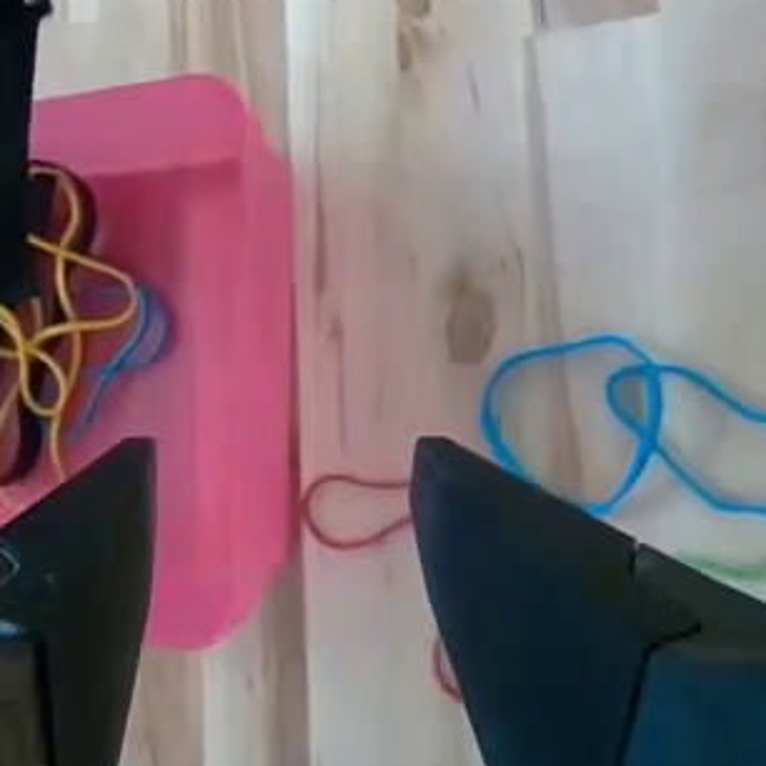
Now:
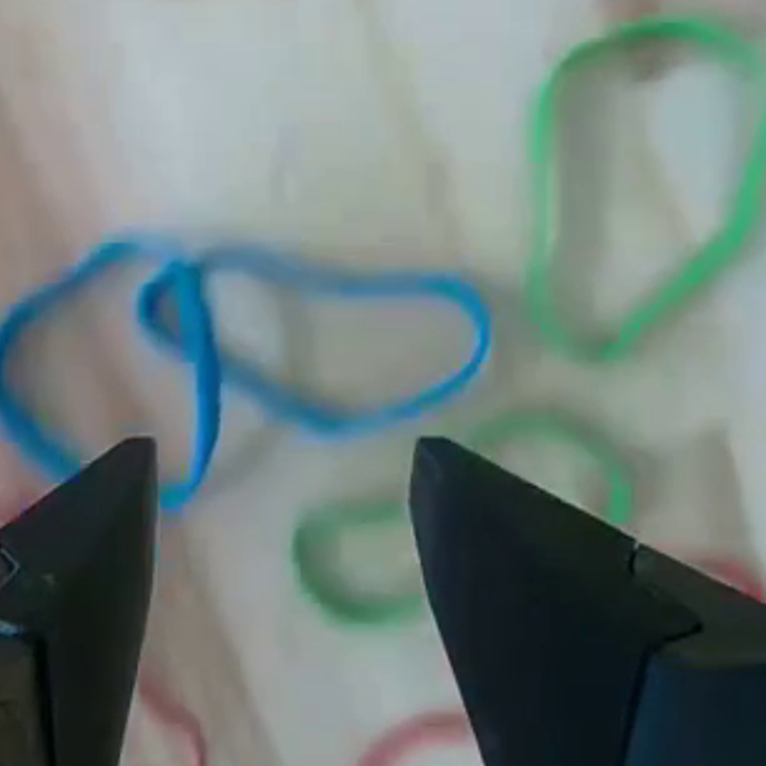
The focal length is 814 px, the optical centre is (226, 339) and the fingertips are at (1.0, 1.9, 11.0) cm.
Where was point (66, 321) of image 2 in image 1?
[545, 373]
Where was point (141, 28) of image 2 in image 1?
[670, 205]
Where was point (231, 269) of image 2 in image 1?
[683, 380]
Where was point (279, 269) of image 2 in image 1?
[718, 391]
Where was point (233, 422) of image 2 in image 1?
[645, 478]
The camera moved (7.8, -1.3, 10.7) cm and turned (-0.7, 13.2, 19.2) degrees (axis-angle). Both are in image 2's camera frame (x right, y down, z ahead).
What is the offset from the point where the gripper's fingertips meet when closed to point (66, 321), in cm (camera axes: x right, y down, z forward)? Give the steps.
Same point in image 1: (545, 373)
Lens distortion: small
With the camera's turn undone = (545, 373) rotated by (0.7, -13.2, -19.2) degrees = (339, 291)
Disparity in x = 339 - 66 = 273 px
Pixels from centre = 339 - 226 = 113 px
Depth = (focal length * move right - pixels from centre * move ahead) / disparity = (814 * 7.8 - 113 * 10.7) / 273 = (6349.2 - 1209.1) / 273 = 5140.1 / 273 = 18.8 cm
Right of the camera = (x - centre x) * depth / focal length = (66 - 226) * 18.8 / 814 = -3.7 cm
Down from the camera = (y - centre y) * depth / focal length = (321 - 339) * 18.8 / 814 = -0.4 cm
From the fingertips = (right, down, depth) - fingertips = (-3.7, -0.4, 18.8) - (1.0, 1.9, 11.0) = (-4.7, -2.3, 7.8) cm
Would the fingertips close on that exact spot? no
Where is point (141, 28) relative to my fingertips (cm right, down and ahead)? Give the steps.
Same point in image 1: (670, 205)
Lens distortion: small
With the camera's turn undone = (670, 205) rotated by (0.7, -13.2, -19.2) degrees = (392, 108)
Disparity in x = 392 - 141 = 251 px
Pixels from centre = 392 - 226 = 166 px
Depth = (focal length * move right - pixels from centre * move ahead) / disparity = (814 * 7.8 - 166 * 10.7) / 251 = (6349.2 - 1776.2) / 251 = 4573 / 251 = 18.2 cm
Right of the camera = (x - centre x) * depth / focal length = (141 - 226) * 18.2 / 814 = -1.9 cm
Down from the camera = (y - centre y) * depth / focal length = (28 - 339) * 18.2 / 814 = -7.0 cm
From the fingertips = (right, down, depth) - fingertips = (-1.9, -7.0, 18.2) - (1.0, 1.9, 11.0) = (-2.9, -8.9, 7.2) cm
Would the fingertips close on that exact spot? no
